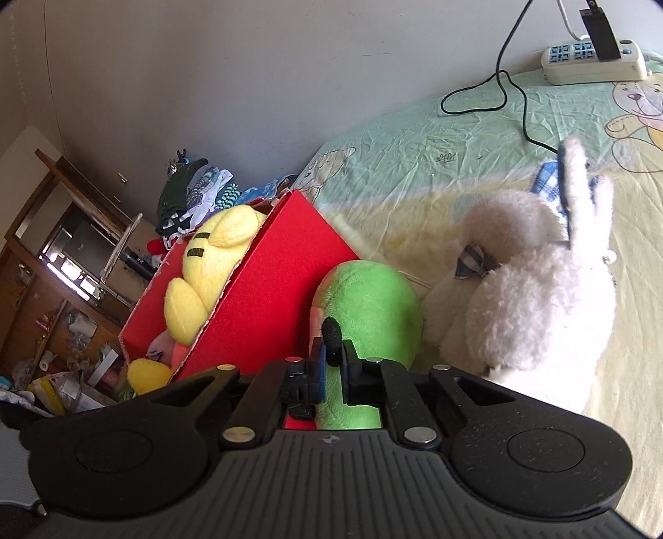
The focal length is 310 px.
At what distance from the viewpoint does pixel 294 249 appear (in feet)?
0.741

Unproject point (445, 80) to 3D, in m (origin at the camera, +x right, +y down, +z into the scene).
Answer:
(0.204, -0.340, 0.456)

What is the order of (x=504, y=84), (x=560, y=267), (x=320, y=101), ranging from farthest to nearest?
(x=320, y=101) → (x=504, y=84) → (x=560, y=267)

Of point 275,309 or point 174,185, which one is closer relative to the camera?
point 275,309

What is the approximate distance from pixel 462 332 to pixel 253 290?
136 mm

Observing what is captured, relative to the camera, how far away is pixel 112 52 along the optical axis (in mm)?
654

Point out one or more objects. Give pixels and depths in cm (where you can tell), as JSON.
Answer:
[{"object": "power strip", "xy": [593, 66]}, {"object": "white rabbit plush", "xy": [531, 307], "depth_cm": 10.2}, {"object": "green plush toy", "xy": [373, 299], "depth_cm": 18.7}, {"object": "red box", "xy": [269, 270], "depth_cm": 21.1}, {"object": "yellow plush", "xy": [216, 253], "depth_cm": 19.1}]

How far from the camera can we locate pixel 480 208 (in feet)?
0.569

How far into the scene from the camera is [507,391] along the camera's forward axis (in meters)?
0.069

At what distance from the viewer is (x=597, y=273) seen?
0.306ft

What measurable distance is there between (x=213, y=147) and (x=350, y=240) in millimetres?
795

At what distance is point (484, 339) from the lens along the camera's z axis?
0.380 feet

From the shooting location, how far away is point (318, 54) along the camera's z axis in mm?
518

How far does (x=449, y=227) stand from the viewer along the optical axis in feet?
0.932

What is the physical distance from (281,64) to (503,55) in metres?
0.459

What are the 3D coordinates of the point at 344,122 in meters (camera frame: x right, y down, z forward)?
(0.028, -0.333, 0.650)

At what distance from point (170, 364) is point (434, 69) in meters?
0.582

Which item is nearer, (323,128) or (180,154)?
(323,128)
